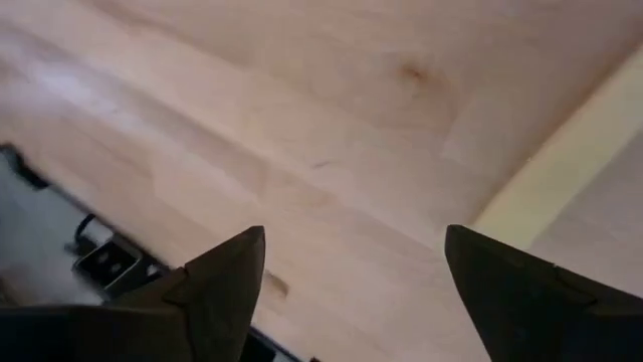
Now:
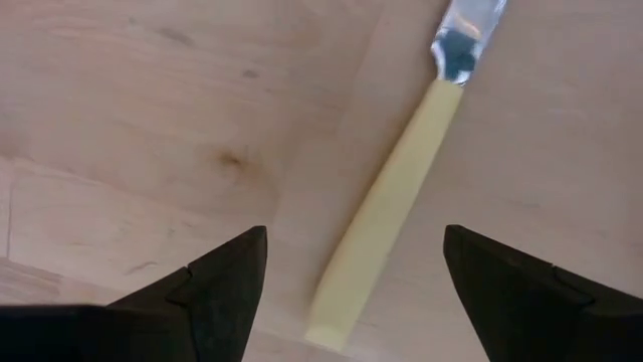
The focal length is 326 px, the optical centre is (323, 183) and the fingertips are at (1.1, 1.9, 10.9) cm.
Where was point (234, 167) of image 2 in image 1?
[415, 80]
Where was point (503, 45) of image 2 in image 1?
out of view
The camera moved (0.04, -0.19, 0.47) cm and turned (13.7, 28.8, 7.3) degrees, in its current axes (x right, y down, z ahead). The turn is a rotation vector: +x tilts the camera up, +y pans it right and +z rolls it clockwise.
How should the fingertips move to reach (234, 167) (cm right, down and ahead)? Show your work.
Match in image 1: (415, 80)
Lens distortion: small
With the camera's turn undone = (415, 80) rotated by (-13.7, -28.8, -7.3) degrees = (238, 163)
Shift in x = 238 − 234 = 4 px, too small to triangulate
Estimated depth ≈ 12.6 cm
Right of the camera = (x − centre x) × depth / focal length = (234 − 323) × 12.6 / 326 = -3.4 cm
Down from the camera = (y − centre y) × depth / focal length = (167 − 183) × 12.6 / 326 = -0.6 cm
Offset = (right, down, depth) − fingertips = (-3.4, -0.6, 12.6) − (1.1, 1.9, 10.9) = (-4.5, -2.5, 1.7) cm
Is that point where the fingertips would close? no
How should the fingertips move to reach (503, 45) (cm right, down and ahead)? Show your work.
Match in image 1: out of view, so can't triangulate
Estimated depth ≈ 11.4 cm
Right of the camera = (x − centre x) × depth / focal length = (503 − 323) × 11.4 / 326 = 6.3 cm
Down from the camera = (y − centre y) × depth / focal length = (45 − 183) × 11.4 / 326 = -4.8 cm
Offset = (right, down, depth) − fingertips = (6.3, -4.8, 11.4) − (1.1, 1.9, 10.9) = (5.2, -6.7, 0.5) cm
Is that point where the fingertips would close? no
